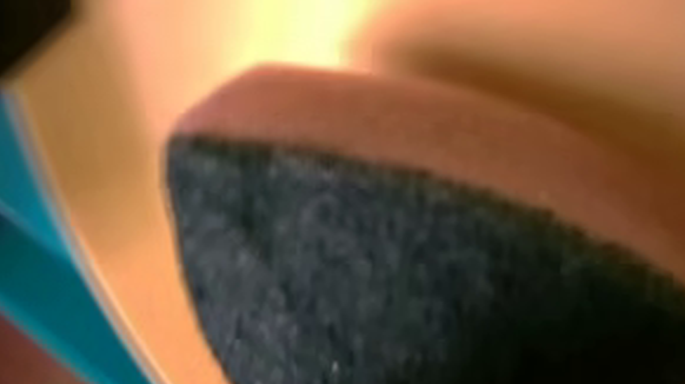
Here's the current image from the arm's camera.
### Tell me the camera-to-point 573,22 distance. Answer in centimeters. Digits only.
9.0

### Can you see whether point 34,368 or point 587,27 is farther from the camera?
point 34,368

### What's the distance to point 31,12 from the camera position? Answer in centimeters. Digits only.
11.8

